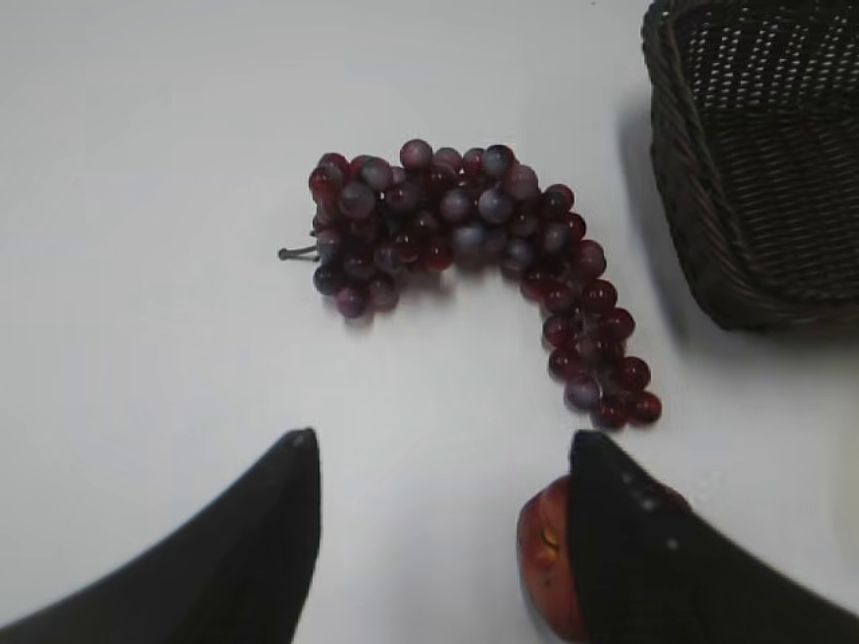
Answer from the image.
Q: Determine, in the wrist camera frame, whether the TCP must shift up or down to point straight at the dark red apple at <546, 554>.
A: down
Q: From the fingertips, how far forward (along the gripper axis) is the dark red apple at <546, 554>?
A: roughly 14.2 centimetres
Q: Left or right: which way must the jaws travel to line up with the dark red apple at <546, 554>?
A: right
